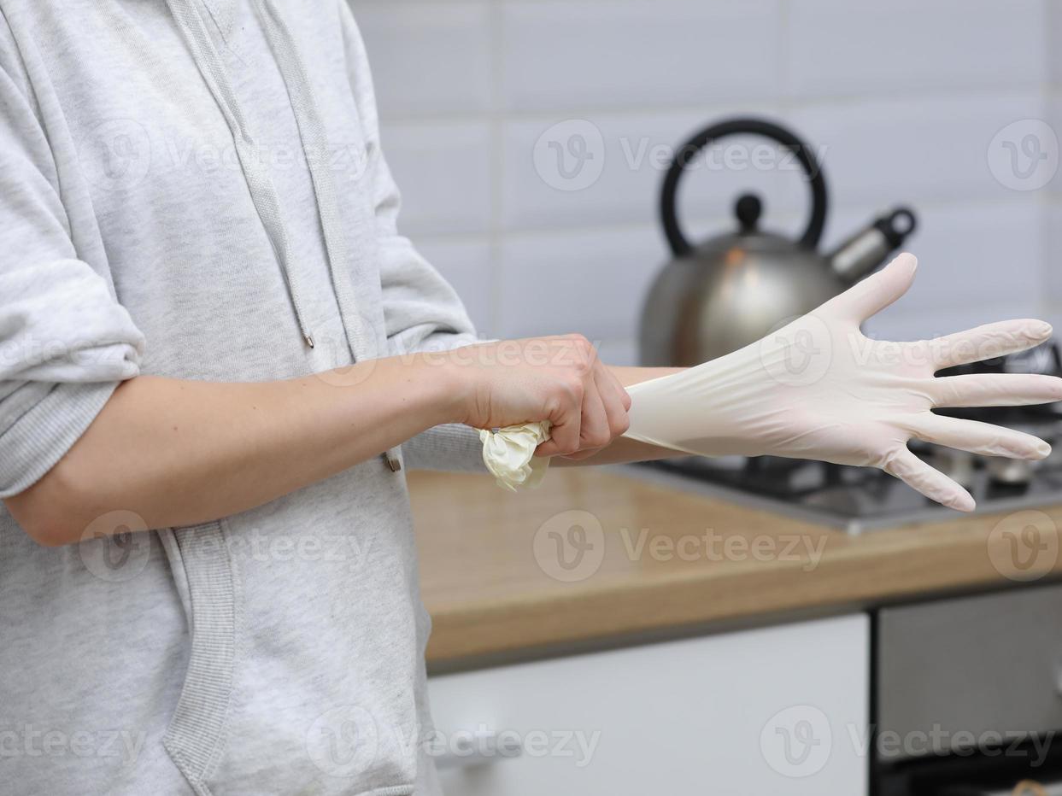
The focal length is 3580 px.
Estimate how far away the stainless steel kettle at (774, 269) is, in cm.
261.6
